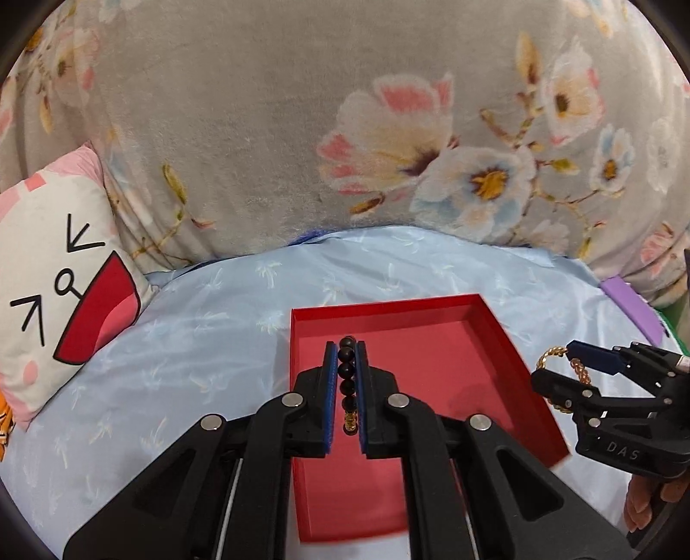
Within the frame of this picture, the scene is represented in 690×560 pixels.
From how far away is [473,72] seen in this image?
0.224m

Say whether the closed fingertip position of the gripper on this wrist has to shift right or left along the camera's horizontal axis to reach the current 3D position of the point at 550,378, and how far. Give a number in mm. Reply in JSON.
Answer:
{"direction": "right", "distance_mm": 133}

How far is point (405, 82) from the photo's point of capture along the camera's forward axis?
24.3 centimetres

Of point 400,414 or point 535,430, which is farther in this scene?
point 535,430

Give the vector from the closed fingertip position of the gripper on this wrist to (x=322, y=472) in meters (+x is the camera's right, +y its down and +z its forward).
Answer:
(-0.020, 0.139, 0.061)

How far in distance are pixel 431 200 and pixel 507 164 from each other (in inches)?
5.54

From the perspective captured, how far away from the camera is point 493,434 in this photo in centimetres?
5.4

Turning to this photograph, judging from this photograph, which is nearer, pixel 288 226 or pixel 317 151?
pixel 317 151

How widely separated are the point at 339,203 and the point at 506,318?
300 mm

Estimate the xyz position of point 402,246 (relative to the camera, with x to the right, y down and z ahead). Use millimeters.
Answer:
(86, -51, 394)

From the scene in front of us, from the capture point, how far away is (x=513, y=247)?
445mm

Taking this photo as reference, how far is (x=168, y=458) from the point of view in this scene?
43 mm

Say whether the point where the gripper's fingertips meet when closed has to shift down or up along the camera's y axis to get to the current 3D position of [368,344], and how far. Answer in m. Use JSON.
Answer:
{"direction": "down", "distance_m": 0.044}

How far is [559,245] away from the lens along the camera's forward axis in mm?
434

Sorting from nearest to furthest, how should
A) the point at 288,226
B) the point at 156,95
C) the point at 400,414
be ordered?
the point at 400,414 < the point at 156,95 < the point at 288,226

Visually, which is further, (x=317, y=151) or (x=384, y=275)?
(x=384, y=275)

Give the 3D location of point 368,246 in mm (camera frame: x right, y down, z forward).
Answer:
(35, -49, 392)

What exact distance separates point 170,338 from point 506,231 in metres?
0.575

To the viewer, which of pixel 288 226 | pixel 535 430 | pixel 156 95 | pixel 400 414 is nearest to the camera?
pixel 400 414

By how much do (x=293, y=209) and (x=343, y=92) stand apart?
0.185m

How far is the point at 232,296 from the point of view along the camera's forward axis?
0.348m

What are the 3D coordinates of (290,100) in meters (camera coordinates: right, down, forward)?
(-0.065, -0.213, 0.259)

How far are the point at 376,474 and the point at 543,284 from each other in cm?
39.1

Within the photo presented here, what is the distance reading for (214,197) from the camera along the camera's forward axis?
342mm

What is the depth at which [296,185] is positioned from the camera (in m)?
0.350

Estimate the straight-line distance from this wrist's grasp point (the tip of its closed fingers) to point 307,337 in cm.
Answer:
19.6

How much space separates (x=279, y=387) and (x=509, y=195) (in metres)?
0.439
